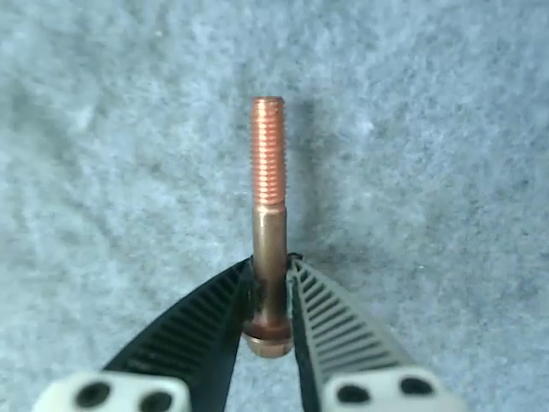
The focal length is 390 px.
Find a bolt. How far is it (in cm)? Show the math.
Location: (267, 196)
Opposite edges: (259, 97), (269, 357)
Size in the image = √((269 - 259)² + (357 - 97)²) = 260 px
Physical size ≈ 7.8 cm
Depth = focal length × physical size / size in the image = 390 × 7.8 / 260 = 11.7 cm
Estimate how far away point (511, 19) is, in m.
0.101
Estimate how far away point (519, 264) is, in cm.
13.5
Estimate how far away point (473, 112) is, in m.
0.112
